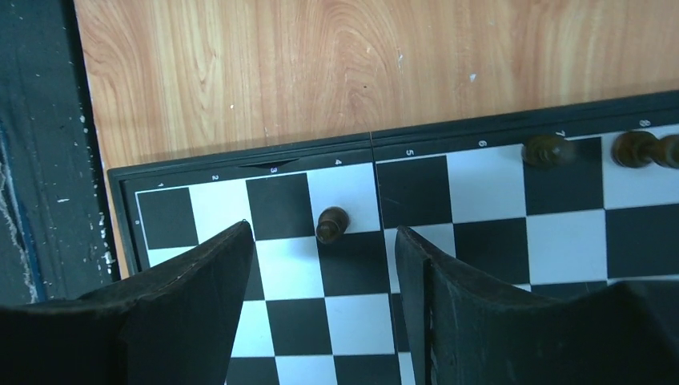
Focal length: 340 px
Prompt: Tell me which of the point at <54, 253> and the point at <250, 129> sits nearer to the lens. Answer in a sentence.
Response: The closer one is the point at <250, 129>.

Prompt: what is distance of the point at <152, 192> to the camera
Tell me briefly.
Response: Roughly 20.2 cm from the viewpoint.

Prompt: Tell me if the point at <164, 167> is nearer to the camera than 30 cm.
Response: Yep.

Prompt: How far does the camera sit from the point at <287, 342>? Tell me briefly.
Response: About 20.1 cm from the camera.

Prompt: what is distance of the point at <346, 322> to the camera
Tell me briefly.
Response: 19.3 cm.

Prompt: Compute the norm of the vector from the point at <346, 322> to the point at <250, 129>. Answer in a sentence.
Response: I'd say 12.6 cm.

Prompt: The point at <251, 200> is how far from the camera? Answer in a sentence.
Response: The camera is 19.2 cm from the point at <251, 200>.

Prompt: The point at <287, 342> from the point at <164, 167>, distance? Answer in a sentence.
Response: I get 12.4 cm.

